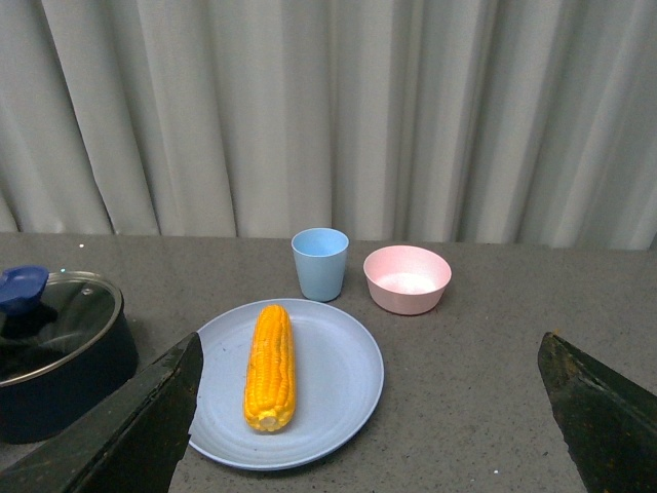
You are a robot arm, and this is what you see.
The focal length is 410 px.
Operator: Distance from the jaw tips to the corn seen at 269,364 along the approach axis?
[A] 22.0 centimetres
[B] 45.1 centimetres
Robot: [A] 22.0 centimetres
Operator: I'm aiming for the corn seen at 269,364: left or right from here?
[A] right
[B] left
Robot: [B] left
